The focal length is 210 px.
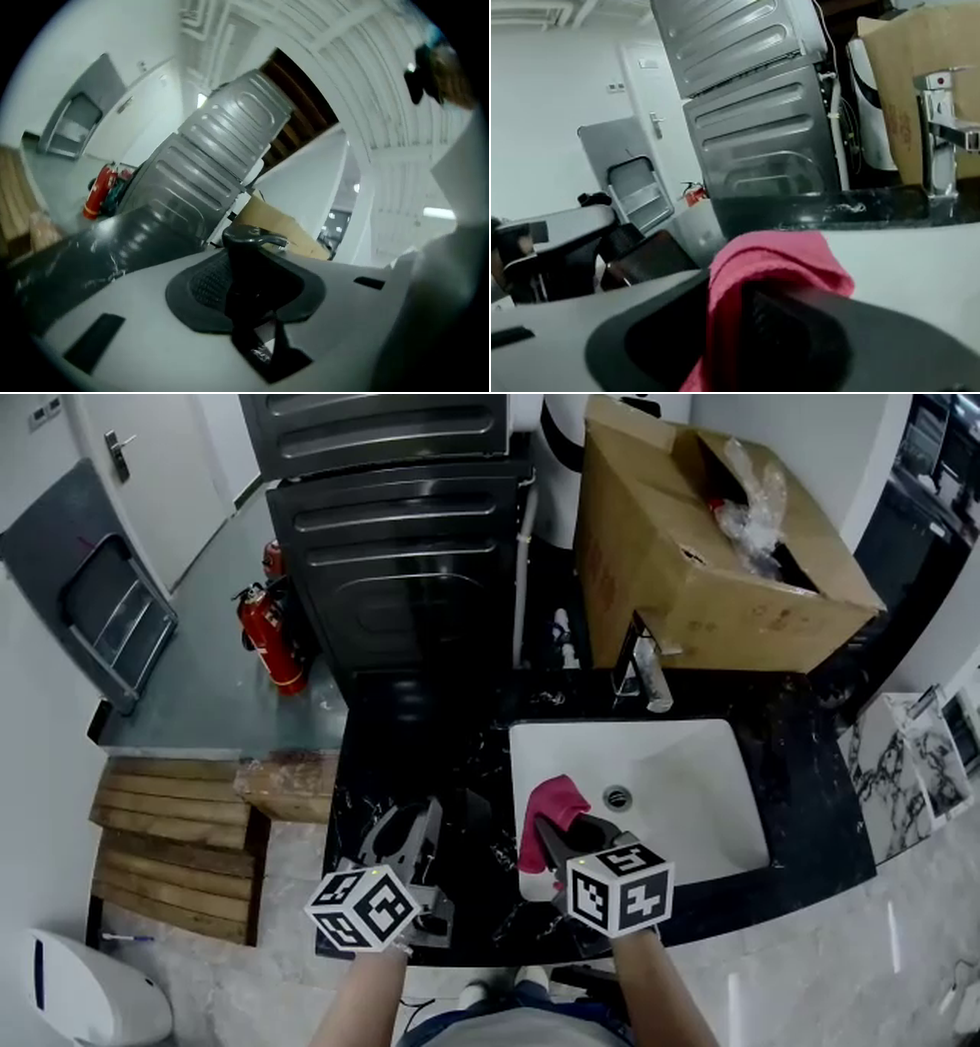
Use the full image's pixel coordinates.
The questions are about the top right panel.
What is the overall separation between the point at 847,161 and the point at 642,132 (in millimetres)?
2006

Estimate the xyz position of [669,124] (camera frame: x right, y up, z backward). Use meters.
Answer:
(-0.853, 0.923, -2.493)

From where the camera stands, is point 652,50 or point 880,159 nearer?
point 880,159

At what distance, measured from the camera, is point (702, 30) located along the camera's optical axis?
55.8 cm

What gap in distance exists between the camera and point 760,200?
429 mm

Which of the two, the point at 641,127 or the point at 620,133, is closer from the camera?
the point at 620,133

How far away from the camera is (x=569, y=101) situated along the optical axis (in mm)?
1478

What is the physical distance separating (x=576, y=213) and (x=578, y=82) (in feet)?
7.376

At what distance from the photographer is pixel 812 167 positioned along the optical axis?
2.009ft

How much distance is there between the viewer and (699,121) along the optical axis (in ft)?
2.400

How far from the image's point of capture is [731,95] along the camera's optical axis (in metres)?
0.625

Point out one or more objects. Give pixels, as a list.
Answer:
- cloth (761, 269)

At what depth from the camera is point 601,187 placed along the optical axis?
1.593 m

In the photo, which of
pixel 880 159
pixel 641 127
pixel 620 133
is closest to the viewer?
pixel 880 159

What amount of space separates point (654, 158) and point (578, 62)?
4.369 feet

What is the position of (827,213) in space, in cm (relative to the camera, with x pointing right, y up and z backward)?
(14.4, -2.9, -31.2)

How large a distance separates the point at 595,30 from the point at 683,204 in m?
2.267

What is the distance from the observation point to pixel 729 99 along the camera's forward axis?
63.5cm
